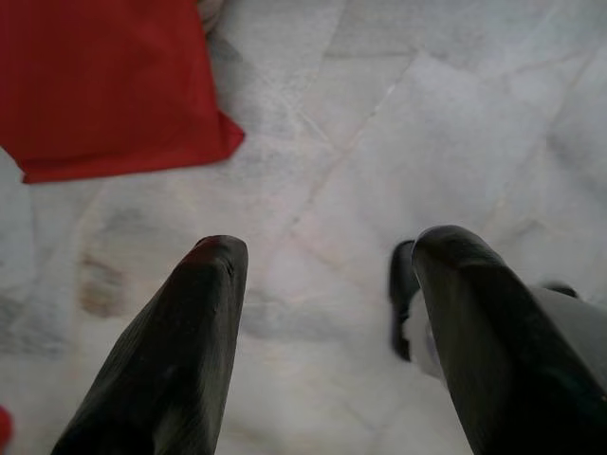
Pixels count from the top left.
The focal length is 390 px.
- point <84, 196> camera range: 65.9 cm
- point <397, 56> depth (from camera): 62.6 cm
- depth to point <376, 57>: 62.8 cm
- point <279, 229> depth: 64.1 cm
- depth reading for point <346, 340>: 64.2 cm
- sensor-to-point <364, 278> distance: 63.6 cm
- sensor-to-point <385, 58> distance: 62.7 cm
- point <279, 229> → point <84, 196> length: 34.3 cm
